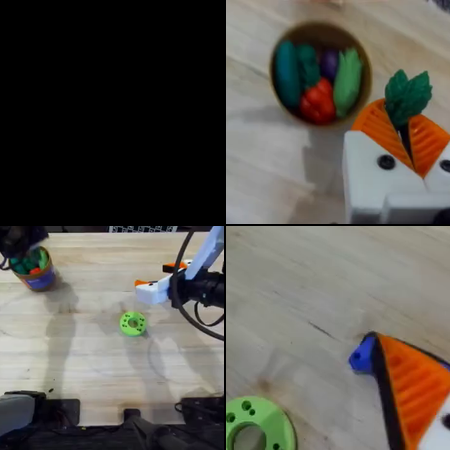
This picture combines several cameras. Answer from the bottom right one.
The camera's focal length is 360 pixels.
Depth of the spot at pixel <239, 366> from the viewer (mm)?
376 mm
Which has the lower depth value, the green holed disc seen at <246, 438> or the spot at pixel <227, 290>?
the green holed disc seen at <246, 438>
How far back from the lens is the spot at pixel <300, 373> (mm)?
374 mm
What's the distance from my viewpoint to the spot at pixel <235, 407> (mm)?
338 mm
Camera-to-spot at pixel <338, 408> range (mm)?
360 mm
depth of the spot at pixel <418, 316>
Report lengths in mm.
400 mm
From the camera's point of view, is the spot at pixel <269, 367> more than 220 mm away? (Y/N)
Y
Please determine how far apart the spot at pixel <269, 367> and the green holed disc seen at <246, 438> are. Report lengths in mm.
77 mm
